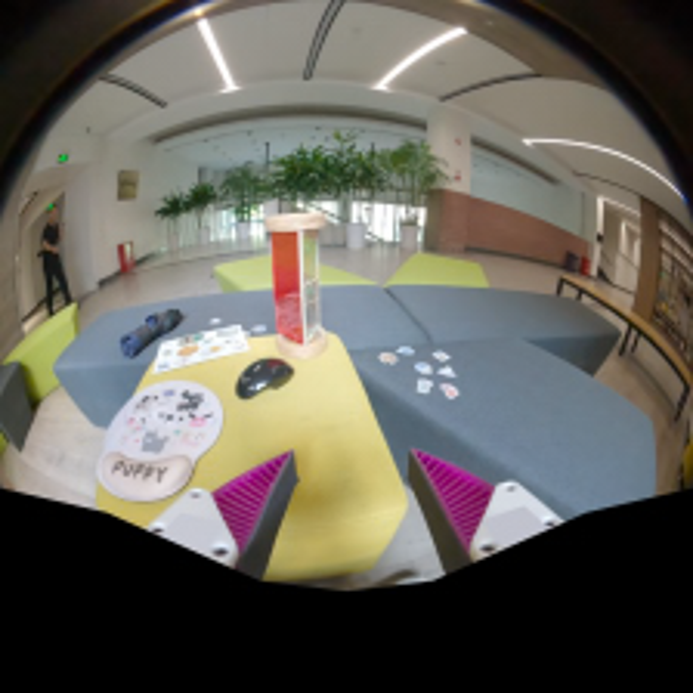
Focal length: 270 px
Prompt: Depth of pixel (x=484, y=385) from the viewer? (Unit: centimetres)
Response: 49.4

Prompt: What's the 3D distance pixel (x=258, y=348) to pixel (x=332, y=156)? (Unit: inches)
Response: 156.2

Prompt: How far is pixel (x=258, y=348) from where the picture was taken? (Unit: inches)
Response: 20.5

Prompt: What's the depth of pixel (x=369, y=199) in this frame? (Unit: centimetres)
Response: 439.0

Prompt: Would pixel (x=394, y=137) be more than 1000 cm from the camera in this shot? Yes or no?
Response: No.

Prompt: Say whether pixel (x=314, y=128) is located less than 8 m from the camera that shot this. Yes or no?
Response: Yes.

